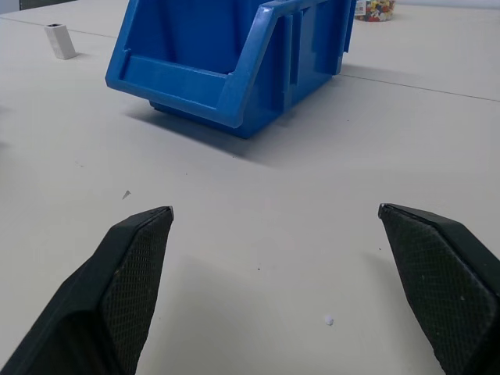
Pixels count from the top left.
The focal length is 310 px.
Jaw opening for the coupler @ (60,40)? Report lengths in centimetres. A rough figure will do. 2 cm
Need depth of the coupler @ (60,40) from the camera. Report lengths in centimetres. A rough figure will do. 35 cm
